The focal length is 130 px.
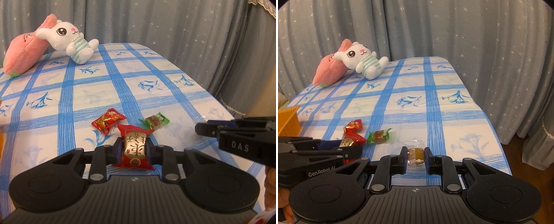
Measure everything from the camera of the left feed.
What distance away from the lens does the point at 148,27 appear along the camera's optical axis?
607mm

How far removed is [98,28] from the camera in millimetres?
500

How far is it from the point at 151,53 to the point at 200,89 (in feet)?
0.886

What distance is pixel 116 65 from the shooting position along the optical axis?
0.356 m

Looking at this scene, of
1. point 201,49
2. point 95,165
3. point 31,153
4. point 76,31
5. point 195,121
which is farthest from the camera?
point 201,49

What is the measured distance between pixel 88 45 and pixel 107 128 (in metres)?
0.289

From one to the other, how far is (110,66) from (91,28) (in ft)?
1.076

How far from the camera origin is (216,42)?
28.91 inches

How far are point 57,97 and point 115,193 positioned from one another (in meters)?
0.244

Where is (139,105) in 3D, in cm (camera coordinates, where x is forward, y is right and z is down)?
(23.8, 1.0, -0.6)

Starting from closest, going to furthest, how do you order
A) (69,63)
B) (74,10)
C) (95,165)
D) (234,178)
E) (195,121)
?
(234,178) → (95,165) → (195,121) → (69,63) → (74,10)

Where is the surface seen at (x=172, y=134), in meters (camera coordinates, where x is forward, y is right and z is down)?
(0.198, 0.061, 0.040)

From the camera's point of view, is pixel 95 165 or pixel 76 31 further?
pixel 76 31

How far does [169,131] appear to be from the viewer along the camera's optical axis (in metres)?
0.201

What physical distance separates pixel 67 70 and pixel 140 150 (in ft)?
1.017

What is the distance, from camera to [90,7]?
1.392 ft

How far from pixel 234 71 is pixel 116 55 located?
103.8 centimetres

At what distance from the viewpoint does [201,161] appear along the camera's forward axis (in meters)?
0.078

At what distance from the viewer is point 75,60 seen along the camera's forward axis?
327mm

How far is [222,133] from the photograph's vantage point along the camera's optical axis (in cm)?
11.3

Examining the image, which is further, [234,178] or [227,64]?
[227,64]

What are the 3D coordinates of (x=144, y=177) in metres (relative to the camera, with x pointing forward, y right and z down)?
(0.060, 0.005, 0.036)

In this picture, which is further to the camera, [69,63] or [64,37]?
[69,63]
